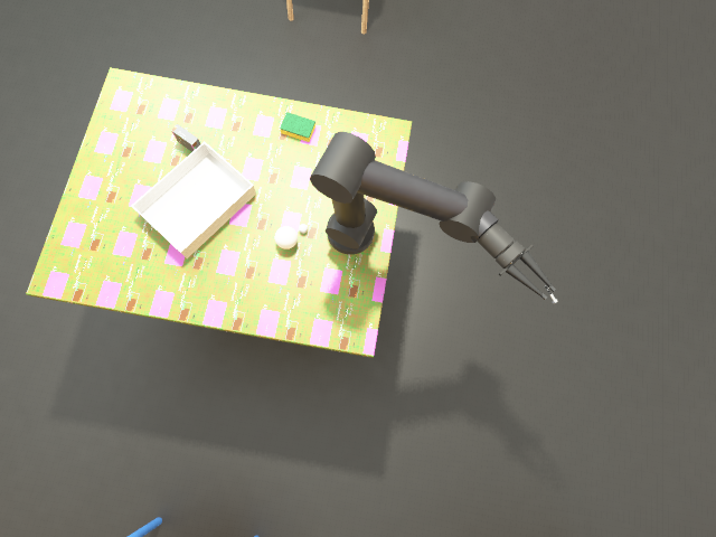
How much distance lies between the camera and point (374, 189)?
1110mm

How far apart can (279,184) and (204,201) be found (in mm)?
234

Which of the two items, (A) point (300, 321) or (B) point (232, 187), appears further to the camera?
(B) point (232, 187)

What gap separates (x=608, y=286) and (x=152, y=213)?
6.244ft

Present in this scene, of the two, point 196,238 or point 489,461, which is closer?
point 196,238

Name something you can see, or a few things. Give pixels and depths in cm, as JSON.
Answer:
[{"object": "sponge", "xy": [298, 126], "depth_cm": 153.3}, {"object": "box", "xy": [186, 138], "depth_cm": 146.3}, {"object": "bin", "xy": [195, 199], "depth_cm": 148.1}, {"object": "ball", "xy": [285, 237], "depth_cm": 139.6}]

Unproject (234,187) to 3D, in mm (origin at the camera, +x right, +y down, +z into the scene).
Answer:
(-382, -250, 1498)

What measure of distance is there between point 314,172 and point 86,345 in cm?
150.1

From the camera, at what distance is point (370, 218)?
1366 mm

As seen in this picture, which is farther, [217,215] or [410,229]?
[410,229]

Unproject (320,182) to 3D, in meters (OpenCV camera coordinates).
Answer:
(-0.084, -0.191, 1.083)

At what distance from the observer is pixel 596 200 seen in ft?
7.532

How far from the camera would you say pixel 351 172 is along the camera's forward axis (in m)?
1.053

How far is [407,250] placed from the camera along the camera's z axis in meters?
2.189

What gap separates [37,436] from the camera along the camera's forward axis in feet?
6.276

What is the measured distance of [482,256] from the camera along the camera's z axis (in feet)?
7.204

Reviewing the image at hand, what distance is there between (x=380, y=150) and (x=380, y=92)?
0.981 meters

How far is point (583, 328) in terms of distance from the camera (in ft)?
6.979
